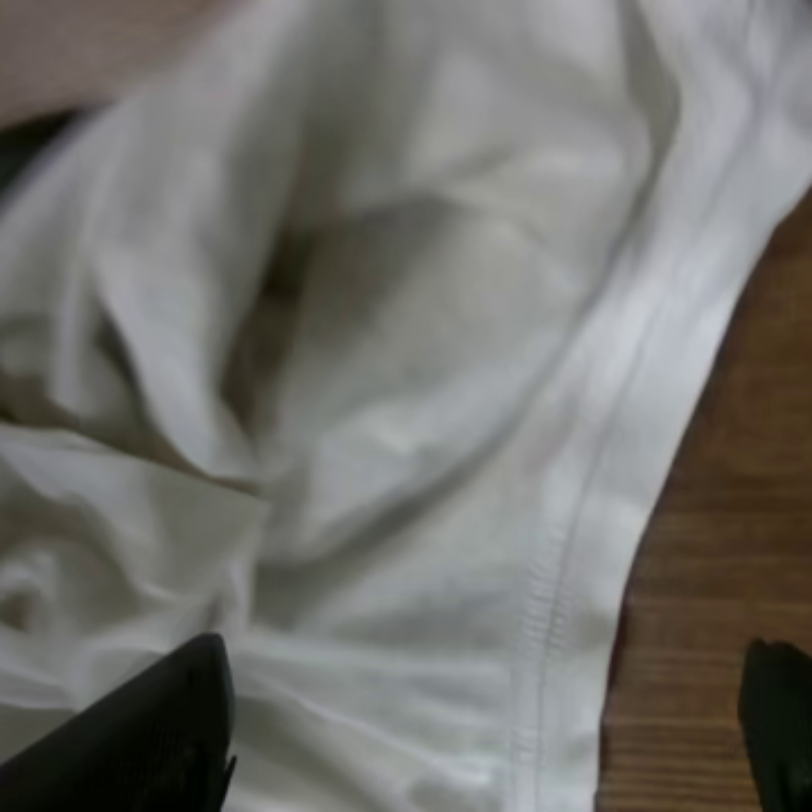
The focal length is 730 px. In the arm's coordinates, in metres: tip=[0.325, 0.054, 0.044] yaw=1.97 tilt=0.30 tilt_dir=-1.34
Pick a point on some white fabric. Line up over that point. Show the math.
White fabric: pixel (276, 413)
Going straight down, the gripper lands at: (584, 484)
Offset right in the picture ≈ -0.057 m
Offset up in the picture ≈ 0.013 m
Picture right, in the arm's axes = (cos(yaw), sin(yaw)) = (cos(1.97), sin(1.97)) = (-0.389, 0.921)
Picture up, in the arm's axes = (-sin(yaw), cos(yaw)) = (-0.921, -0.389)
Move = offset right × picture right + offset up × picture up = -0.057 × (-0.389, 0.921) + 0.013 × (-0.921, -0.389) = (0.010, -0.058) m
Target = tip + move = (0.325, 0.054) + (0.010, -0.058) = (0.335, -0.004) m
Length of the move = √(0.010² + (-0.058)²) = 0.059 m
Already lined up (within 0.02 m)? 0.059 ≥ 0.02, so no
